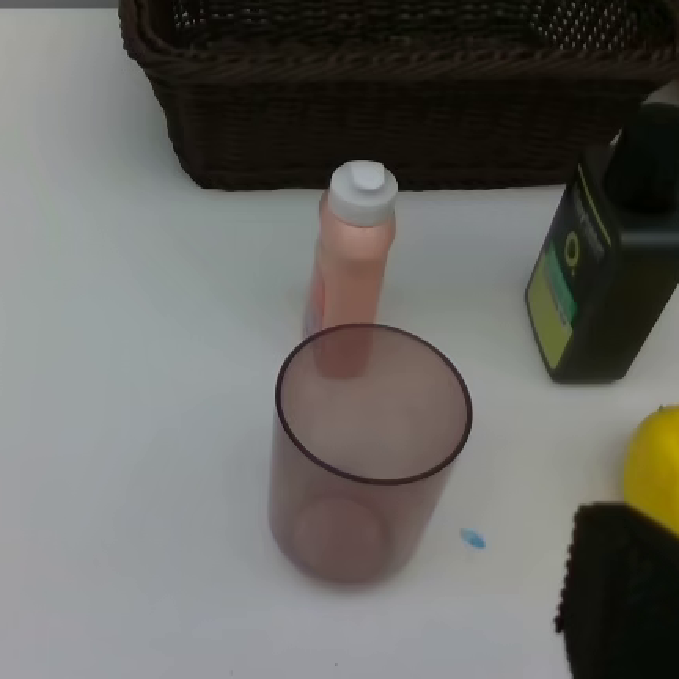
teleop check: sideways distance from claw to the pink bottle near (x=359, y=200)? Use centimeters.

5.0 cm to the right

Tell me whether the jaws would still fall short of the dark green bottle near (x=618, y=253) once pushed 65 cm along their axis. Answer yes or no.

no

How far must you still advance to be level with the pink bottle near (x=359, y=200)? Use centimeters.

27.0 cm

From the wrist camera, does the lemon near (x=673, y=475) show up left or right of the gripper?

right

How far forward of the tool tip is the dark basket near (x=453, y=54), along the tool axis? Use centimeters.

38.9 cm

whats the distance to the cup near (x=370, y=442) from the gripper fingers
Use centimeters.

25.2 cm

